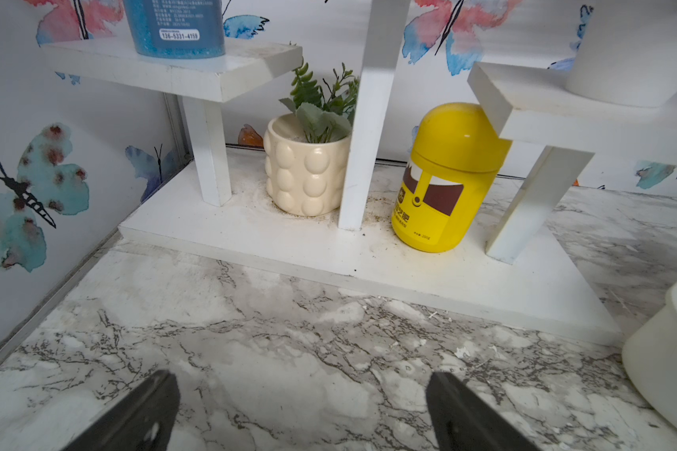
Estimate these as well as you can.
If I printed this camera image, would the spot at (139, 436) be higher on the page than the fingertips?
no
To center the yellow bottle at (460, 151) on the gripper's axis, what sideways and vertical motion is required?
124mm to the right, then 48mm up
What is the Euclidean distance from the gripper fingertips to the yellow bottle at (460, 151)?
199mm
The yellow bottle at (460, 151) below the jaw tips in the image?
no
